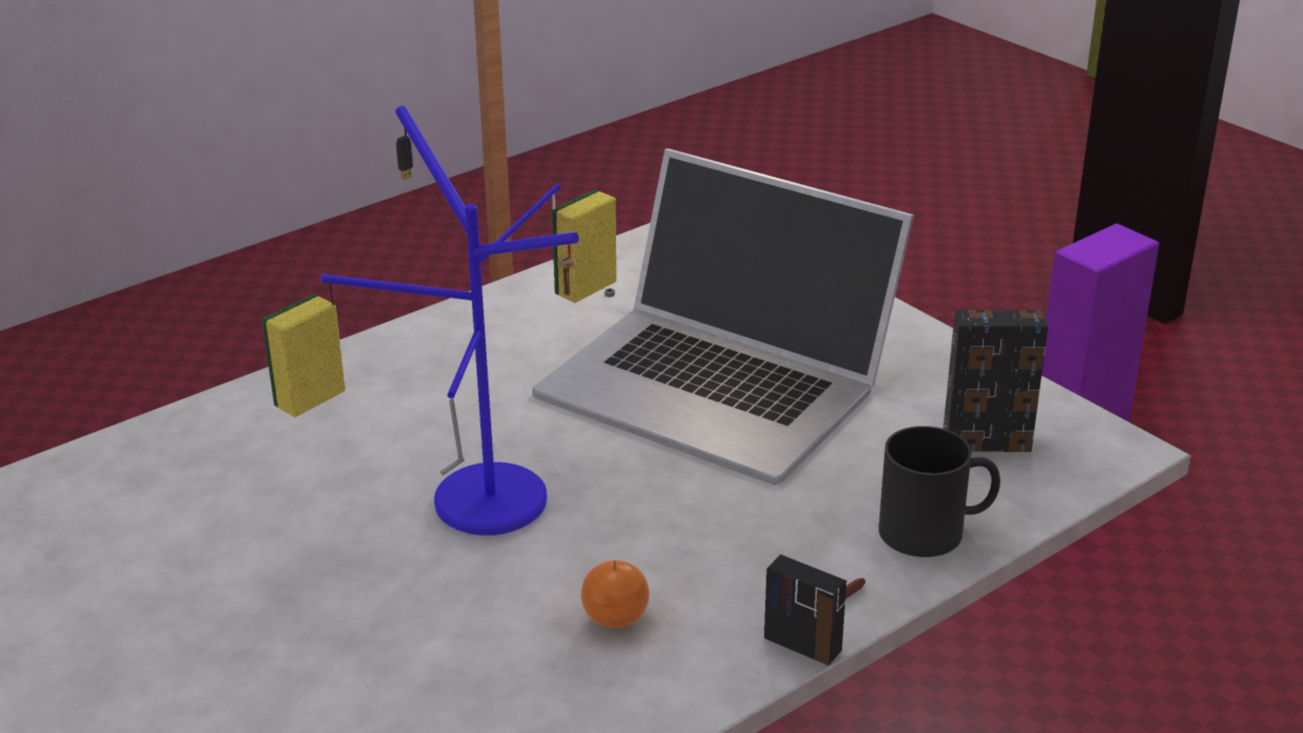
What depth would a depth sensor at the camera report for the hex key near column 457, row 440? (Unit: m)
1.75
Point column 747, row 447: less than 5 metres from camera?
Yes
Give me the range from the camera to the USB stick near column 404, row 156. (Unit: m)
1.87
how much further back is point column 1128, row 173 compared to the mug near column 925, row 499
(Unit: m)
2.13
Please determine whether point column 647, row 455 is closer to the camera than point column 456, row 385.
No
